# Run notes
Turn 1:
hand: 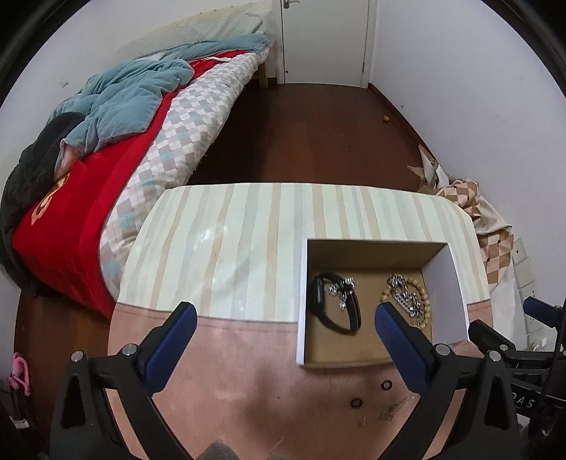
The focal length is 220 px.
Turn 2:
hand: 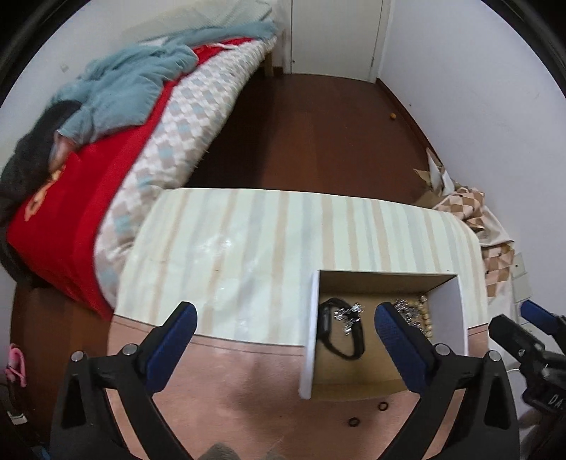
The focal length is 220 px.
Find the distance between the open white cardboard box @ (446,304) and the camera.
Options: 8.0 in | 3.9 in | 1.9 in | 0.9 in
8.0 in

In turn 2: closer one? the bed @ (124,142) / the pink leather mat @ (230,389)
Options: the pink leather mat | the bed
the pink leather mat

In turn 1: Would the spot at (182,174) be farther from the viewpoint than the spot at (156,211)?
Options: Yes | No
Yes

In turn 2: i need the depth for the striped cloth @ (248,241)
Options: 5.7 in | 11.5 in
11.5 in

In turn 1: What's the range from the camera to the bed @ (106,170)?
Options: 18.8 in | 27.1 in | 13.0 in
13.0 in

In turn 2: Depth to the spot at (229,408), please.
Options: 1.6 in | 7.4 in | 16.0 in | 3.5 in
7.4 in

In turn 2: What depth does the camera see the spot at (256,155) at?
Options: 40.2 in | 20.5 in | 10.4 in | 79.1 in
40.2 in

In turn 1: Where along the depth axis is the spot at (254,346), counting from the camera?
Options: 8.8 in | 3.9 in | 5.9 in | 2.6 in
8.8 in

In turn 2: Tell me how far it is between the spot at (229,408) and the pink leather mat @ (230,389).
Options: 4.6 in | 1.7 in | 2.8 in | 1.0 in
1.0 in

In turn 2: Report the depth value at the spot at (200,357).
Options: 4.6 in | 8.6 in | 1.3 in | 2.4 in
8.6 in

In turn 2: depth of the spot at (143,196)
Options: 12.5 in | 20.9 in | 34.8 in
12.5 in

